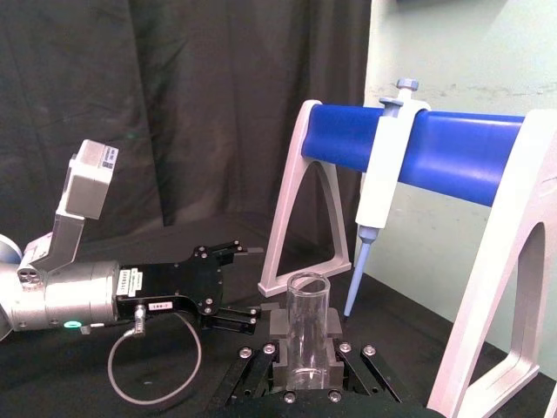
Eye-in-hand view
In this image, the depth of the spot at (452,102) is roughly 0.693 metres.
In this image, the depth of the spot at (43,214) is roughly 0.639 metres.
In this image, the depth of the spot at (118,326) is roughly 0.443 metres.
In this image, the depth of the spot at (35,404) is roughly 0.340 metres.
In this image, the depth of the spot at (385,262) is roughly 0.935 metres.
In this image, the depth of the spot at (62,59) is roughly 0.569 metres.
